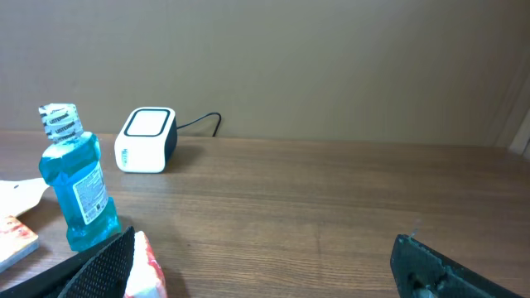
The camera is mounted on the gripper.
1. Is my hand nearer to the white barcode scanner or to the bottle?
The bottle is nearer.
